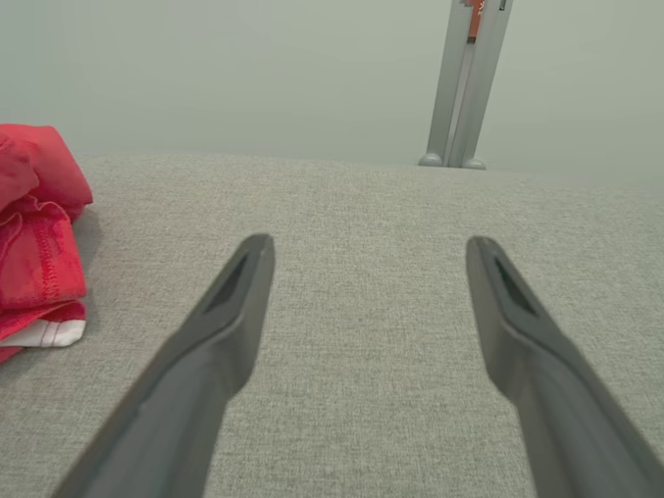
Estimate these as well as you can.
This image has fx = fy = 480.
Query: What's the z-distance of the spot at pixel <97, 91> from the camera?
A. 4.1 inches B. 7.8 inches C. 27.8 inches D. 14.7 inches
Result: C
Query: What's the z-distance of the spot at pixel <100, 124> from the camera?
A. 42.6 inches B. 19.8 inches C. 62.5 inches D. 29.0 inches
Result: D
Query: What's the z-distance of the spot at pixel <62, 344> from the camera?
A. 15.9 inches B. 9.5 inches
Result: B
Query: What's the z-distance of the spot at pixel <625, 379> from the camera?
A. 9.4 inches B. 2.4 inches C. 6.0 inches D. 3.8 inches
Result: A
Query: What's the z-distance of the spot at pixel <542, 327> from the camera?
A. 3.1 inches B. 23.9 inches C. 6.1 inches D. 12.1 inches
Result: A
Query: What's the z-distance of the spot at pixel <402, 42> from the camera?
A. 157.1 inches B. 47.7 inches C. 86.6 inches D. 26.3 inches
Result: D
